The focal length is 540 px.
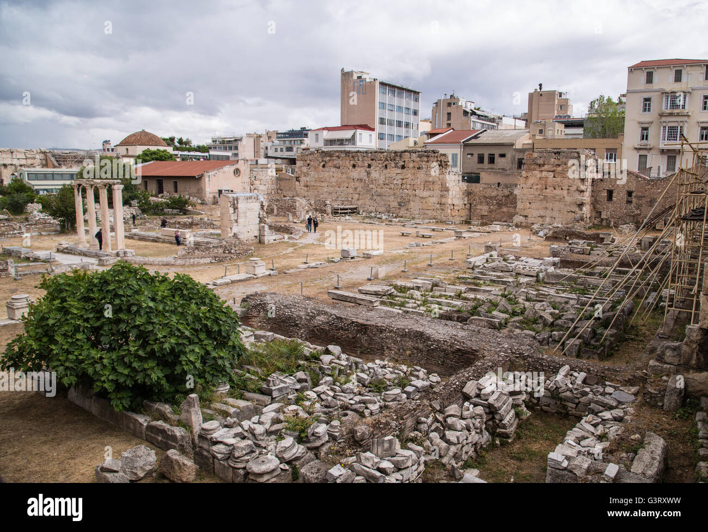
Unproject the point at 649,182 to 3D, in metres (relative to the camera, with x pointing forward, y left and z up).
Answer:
(30.19, -16.64, 4.71)

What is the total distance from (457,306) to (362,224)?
21.3 meters

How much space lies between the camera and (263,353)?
10.8 m

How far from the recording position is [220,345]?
30.0 ft

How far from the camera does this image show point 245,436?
24.4 feet

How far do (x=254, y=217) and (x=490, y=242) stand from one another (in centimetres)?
1231

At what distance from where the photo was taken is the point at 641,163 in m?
41.6

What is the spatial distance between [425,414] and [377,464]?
1.79 m

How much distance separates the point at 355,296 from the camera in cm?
1592

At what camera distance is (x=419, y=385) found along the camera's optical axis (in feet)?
32.0

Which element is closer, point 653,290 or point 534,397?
point 534,397

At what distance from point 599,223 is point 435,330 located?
24.8 m

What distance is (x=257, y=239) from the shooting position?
2856 cm

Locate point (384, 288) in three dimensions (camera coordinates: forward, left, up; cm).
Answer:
(1681, -97, -69)

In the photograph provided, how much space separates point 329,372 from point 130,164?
43.3 m

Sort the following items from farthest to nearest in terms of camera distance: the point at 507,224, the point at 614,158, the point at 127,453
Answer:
1. the point at 614,158
2. the point at 507,224
3. the point at 127,453

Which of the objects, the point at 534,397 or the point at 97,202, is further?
the point at 97,202

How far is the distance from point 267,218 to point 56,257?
1167cm

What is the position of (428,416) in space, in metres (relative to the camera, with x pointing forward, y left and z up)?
(8.48, -1.19, -2.37)

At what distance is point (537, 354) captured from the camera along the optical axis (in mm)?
10680

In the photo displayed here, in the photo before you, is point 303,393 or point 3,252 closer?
point 303,393

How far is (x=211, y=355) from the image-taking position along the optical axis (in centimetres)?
875

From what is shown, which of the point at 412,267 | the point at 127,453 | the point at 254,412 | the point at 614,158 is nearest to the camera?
the point at 127,453
